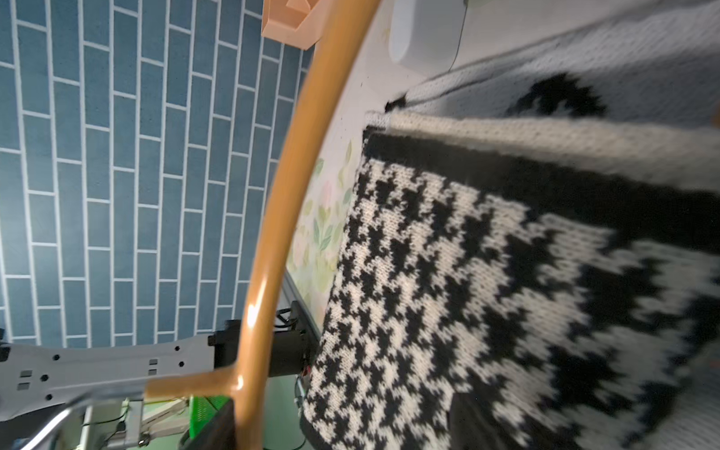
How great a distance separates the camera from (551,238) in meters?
0.134

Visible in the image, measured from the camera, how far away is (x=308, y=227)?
52.0cm

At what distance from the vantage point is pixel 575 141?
0.439 feet

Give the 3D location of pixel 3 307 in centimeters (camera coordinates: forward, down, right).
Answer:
(51.0, 14.3, -66.2)

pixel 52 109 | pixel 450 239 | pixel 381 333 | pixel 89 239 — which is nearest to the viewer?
pixel 450 239

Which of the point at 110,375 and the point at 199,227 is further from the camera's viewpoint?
the point at 199,227

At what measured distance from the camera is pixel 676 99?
0.113 meters

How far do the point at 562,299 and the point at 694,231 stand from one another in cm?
4.4

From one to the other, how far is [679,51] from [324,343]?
0.854 ft

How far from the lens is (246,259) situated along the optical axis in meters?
0.685

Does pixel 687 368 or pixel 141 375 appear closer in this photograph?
pixel 687 368

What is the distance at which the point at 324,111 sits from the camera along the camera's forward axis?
62 millimetres

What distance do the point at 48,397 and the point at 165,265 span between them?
37.2 cm

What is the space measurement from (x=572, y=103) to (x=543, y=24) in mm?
63

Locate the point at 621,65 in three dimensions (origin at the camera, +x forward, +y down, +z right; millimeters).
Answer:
(129, -59, 103)

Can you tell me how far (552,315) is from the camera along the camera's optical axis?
5.15 inches

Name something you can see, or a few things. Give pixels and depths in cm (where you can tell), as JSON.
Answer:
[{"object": "scarf", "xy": [490, 282], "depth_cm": 15.5}, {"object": "hanger", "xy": [275, 235]}]

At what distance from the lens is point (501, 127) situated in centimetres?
16.3
